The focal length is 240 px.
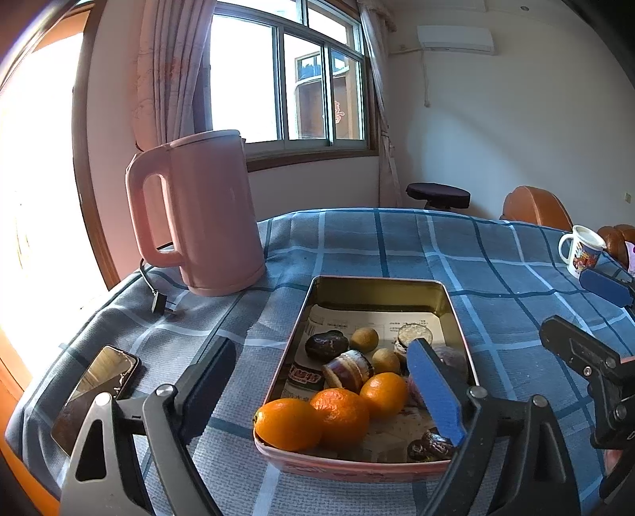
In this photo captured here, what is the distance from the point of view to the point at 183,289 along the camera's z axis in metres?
0.35

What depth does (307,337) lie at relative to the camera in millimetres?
246

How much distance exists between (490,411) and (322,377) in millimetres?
167

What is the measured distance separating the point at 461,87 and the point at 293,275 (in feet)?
8.71

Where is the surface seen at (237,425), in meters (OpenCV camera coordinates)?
(-0.067, 0.122, 0.161)

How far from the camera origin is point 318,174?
5.243 ft

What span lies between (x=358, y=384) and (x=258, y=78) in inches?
61.29

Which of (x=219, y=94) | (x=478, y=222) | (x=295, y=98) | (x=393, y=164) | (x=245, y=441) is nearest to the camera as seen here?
(x=245, y=441)

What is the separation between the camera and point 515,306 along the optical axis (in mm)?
264

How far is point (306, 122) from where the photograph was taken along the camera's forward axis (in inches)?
59.58

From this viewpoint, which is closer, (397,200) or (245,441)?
(245,441)

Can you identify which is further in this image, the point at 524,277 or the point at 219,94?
the point at 219,94

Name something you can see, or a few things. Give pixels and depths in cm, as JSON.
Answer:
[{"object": "blue plaid tablecloth", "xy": [397, 246], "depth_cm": 40.1}]

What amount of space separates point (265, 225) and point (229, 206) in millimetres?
163

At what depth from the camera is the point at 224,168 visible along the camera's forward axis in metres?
0.28

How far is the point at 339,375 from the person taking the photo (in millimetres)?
172

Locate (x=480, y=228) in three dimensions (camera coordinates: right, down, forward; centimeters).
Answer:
(32.4, -9.1, 40.9)

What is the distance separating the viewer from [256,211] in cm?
126.6
